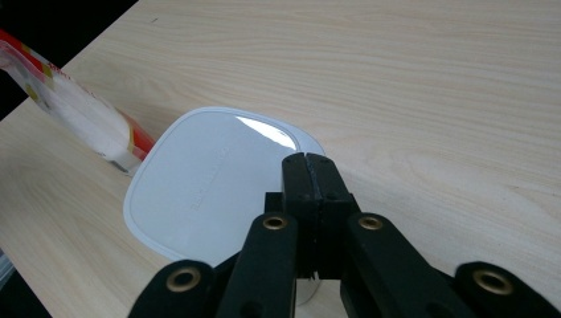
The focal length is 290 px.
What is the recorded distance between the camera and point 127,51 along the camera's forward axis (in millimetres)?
472

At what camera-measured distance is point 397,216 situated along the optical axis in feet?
0.69

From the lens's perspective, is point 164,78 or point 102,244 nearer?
point 102,244

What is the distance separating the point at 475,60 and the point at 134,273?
36.5 centimetres

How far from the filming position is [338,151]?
0.842 feet

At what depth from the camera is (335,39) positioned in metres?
0.34

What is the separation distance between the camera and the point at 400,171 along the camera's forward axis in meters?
0.23

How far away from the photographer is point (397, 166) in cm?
23.3

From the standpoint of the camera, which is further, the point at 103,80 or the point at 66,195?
the point at 103,80

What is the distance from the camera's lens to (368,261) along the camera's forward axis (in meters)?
0.06

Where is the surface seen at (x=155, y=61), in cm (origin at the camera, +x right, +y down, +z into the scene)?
(-18.7, -14.6, 43.0)

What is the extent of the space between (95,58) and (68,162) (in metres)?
0.23

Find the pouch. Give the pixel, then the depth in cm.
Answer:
(73,119), 20.9 cm

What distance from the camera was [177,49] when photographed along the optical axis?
1.406ft

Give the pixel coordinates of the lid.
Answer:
(204,184)

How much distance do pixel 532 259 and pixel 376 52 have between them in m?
0.23

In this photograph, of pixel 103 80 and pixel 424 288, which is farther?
pixel 103 80

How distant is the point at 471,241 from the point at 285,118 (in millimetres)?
188

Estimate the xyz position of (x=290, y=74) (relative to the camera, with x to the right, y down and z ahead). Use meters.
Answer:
(0.012, -0.096, 0.329)
